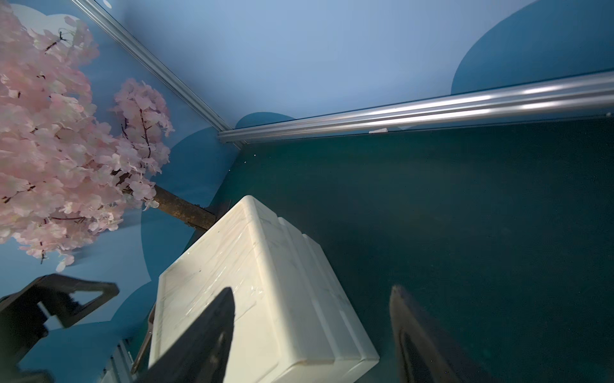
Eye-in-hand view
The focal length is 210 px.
### Is the box seen at (265,297) to the gripper's left or to its right?
left

### How far forward until the jaws are level with the box seen at (265,297)? (Unit: centimeters)
roughly 8.3 centimeters

